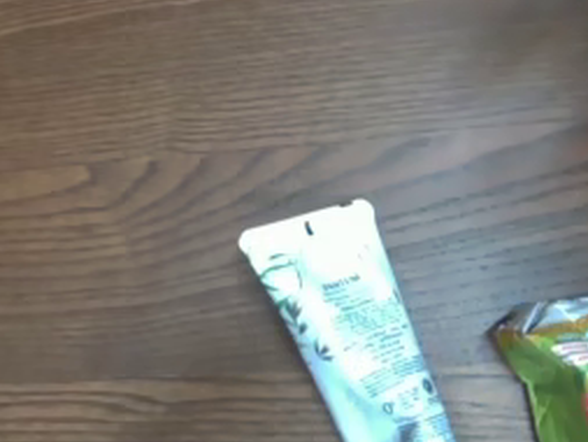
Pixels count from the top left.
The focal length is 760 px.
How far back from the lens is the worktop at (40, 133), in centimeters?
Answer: 43.3 centimeters
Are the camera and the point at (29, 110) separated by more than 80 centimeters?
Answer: no
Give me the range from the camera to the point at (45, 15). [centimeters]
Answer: 44.6 centimeters
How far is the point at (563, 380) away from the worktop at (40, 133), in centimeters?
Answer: 30.6 centimeters
